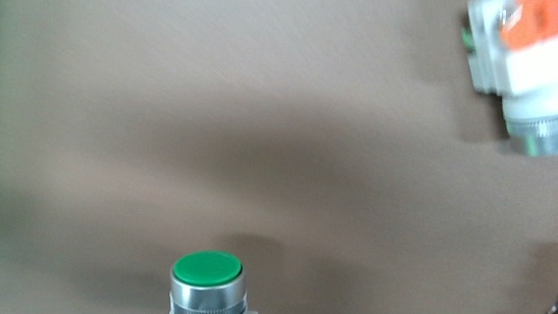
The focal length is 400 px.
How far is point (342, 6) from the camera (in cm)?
16.0
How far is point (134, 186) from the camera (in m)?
0.193
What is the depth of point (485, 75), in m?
0.154
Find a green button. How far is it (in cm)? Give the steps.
Location: (205, 268)
Endpoints: (173, 268), (241, 268)
Apparent size = 241 − 173 = 68 px
Physical size ≈ 2.4 cm
Distance from the camera = focal length × physical size / apparent size = 400 × 2.4 / 68 = 14.1 cm
